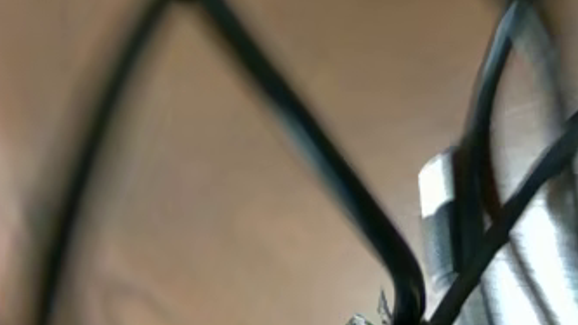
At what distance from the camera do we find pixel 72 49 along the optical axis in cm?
30.2

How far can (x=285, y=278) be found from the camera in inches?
8.35

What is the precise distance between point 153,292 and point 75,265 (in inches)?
3.28

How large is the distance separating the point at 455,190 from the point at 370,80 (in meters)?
0.042

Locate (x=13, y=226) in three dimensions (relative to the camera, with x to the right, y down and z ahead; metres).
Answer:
(-0.181, 0.043, 0.412)

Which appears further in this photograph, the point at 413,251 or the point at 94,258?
the point at 94,258

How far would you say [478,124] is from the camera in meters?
0.143

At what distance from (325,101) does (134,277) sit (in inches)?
6.50

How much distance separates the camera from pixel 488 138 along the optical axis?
0.463 feet

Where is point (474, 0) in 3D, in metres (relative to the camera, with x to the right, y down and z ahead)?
(0.047, -0.041, 0.138)

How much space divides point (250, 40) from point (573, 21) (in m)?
0.113

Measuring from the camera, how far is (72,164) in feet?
1.074

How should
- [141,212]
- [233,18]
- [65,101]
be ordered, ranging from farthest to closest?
[65,101]
[141,212]
[233,18]

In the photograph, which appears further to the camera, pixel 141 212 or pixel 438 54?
pixel 141 212

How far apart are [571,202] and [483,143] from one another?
2.7 centimetres

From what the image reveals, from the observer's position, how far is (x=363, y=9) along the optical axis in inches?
6.48

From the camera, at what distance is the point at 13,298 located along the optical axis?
44.3 centimetres

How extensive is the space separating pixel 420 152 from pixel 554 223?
0.141 feet

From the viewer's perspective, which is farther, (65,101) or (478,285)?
(65,101)

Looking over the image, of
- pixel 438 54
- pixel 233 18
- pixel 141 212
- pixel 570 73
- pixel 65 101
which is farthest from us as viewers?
pixel 65 101

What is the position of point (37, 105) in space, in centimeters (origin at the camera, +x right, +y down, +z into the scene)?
(-13.8, -3.2, 34.4)

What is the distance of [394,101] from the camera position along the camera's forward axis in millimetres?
162

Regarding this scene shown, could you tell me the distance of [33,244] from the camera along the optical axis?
0.390 meters
